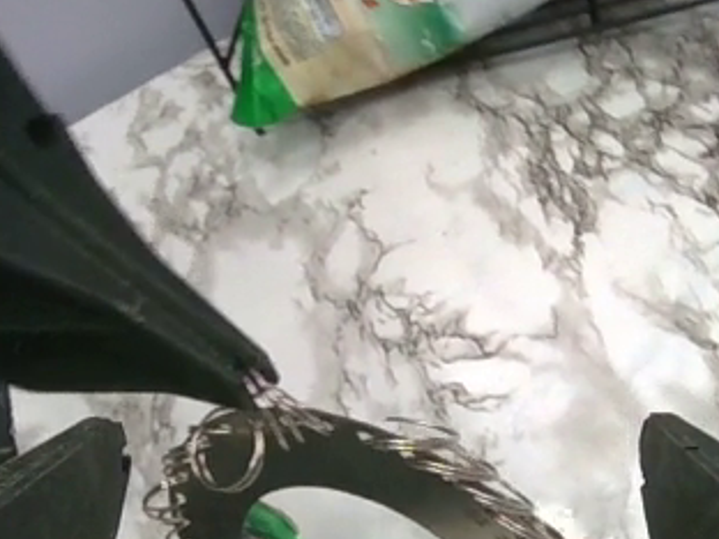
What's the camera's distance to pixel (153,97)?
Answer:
667 millimetres
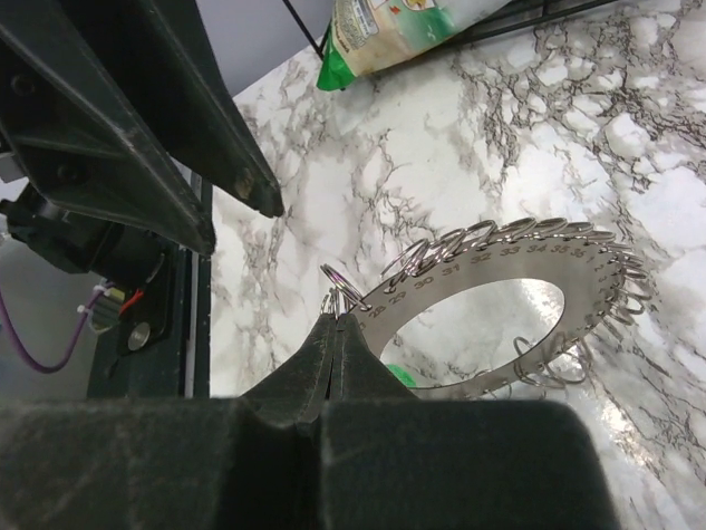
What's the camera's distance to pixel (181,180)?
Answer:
123 millimetres
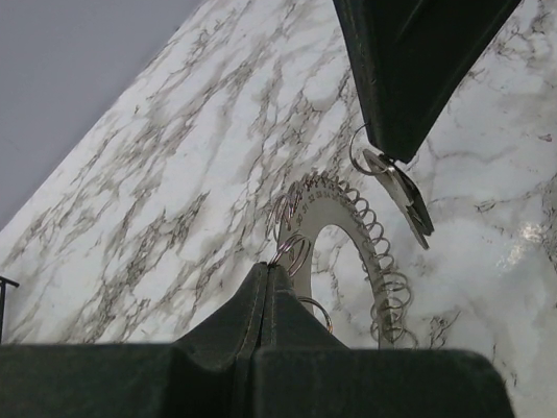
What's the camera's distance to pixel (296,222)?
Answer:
180 millimetres
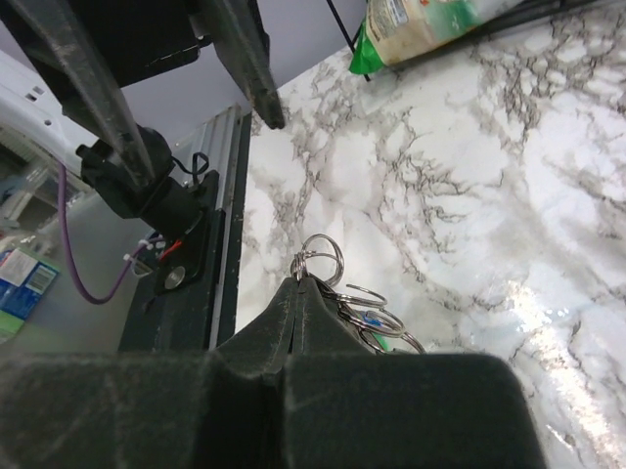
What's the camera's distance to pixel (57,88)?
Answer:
147 millimetres
